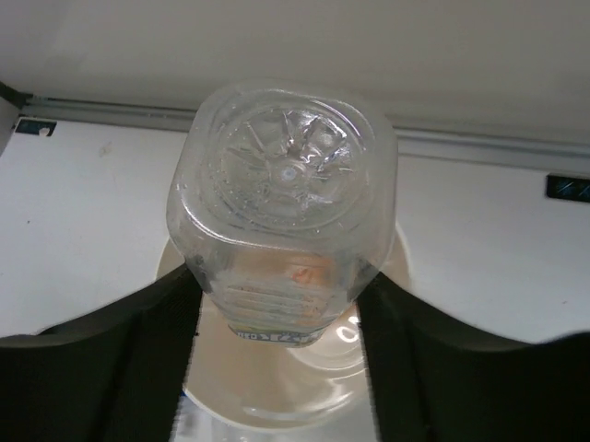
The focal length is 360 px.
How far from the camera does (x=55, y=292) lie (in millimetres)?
605

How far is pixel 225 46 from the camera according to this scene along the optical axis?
1.544 feet

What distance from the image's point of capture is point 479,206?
0.47 m

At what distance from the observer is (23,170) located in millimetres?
717

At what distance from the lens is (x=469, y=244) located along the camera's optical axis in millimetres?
457

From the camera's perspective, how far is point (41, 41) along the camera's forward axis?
57.6 centimetres

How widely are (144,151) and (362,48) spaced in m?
0.42

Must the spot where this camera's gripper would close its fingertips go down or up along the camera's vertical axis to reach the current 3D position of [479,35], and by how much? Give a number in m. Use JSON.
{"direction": "up", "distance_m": 0.207}

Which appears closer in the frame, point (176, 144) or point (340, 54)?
point (340, 54)

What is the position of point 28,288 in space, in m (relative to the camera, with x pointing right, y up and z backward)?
(-0.467, -0.109, -0.623)

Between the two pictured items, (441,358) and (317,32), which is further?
(317,32)

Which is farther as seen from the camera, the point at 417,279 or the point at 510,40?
the point at 417,279

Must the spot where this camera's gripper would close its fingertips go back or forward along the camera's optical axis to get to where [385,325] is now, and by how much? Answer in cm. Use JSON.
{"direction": "back", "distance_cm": 5.2}

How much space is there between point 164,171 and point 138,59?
17.8 cm

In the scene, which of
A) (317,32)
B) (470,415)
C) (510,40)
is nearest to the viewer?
(470,415)

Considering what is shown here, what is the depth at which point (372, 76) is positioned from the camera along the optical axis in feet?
1.49

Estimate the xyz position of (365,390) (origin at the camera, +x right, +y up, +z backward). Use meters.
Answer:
(0.044, -0.103, -0.225)

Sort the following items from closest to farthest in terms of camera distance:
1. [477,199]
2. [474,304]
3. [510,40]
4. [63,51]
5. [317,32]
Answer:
[510,40] → [317,32] → [474,304] → [477,199] → [63,51]

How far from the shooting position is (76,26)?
513 mm

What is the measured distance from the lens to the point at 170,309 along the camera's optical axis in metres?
0.11

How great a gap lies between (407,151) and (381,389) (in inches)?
18.31

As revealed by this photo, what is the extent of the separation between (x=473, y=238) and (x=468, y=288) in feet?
0.21

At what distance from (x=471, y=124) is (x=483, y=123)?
0.01 metres

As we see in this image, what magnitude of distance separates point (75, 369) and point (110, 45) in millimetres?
607

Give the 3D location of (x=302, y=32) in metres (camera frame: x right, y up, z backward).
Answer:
(0.009, 0.224, -0.413)

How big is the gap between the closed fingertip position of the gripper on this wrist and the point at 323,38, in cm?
35.5

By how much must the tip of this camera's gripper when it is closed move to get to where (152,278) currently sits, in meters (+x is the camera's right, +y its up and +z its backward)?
(-0.217, -0.065, -0.413)
